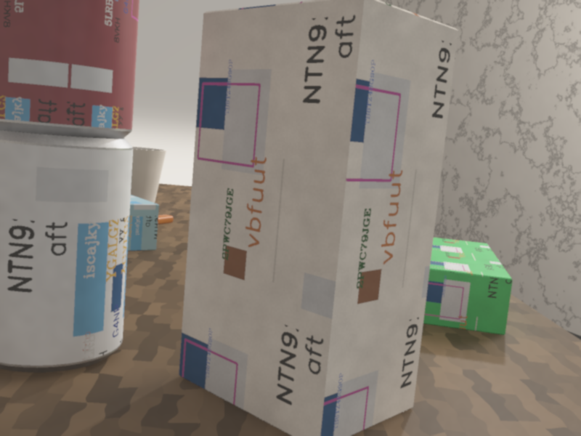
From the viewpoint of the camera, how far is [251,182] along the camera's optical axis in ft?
0.87

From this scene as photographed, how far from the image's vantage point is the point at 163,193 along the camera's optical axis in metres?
1.09

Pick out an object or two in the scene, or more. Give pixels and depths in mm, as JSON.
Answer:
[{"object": "can", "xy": [62, 249], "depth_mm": 286}]

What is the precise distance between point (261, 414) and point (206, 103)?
0.14 meters

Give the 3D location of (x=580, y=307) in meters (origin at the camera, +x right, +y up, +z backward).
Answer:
(1.547, -0.478, -3.376)

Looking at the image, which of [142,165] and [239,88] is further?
[142,165]

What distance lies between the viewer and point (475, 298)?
1.387ft

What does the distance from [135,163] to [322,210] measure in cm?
71.5

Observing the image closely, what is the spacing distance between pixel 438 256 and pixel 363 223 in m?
0.25

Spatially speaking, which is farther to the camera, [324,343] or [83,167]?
[83,167]

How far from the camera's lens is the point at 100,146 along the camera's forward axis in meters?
0.29

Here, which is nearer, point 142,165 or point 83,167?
point 83,167

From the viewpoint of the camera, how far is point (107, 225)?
0.30 m

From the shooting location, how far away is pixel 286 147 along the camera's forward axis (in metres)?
0.25

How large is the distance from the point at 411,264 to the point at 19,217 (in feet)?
0.57

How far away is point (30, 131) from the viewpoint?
279mm

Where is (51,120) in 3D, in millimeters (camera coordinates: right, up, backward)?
(-104, 42, -277)

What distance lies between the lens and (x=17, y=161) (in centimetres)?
27.7
